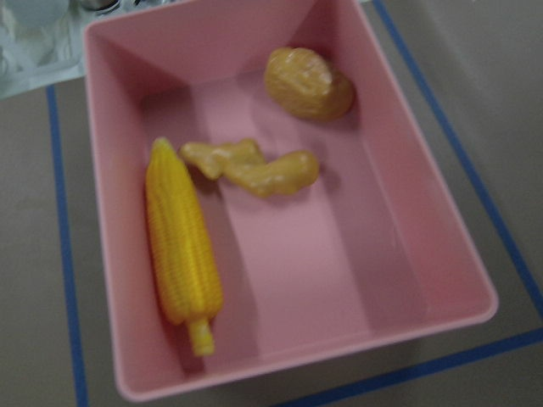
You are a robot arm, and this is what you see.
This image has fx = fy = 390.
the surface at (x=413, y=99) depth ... 40.0 cm
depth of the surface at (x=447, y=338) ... 33.4 cm
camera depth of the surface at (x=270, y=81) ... 38.0 cm
